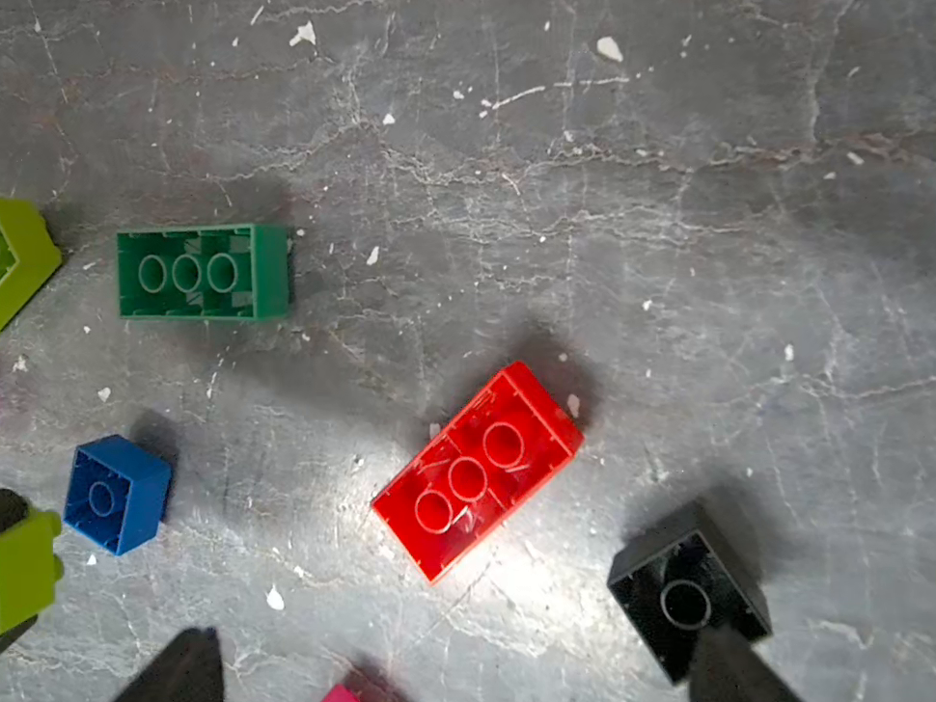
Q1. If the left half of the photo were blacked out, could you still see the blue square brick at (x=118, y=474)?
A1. no

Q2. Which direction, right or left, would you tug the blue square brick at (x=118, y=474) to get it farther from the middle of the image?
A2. left

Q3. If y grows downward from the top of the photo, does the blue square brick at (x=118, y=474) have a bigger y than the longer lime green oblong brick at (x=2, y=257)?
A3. yes

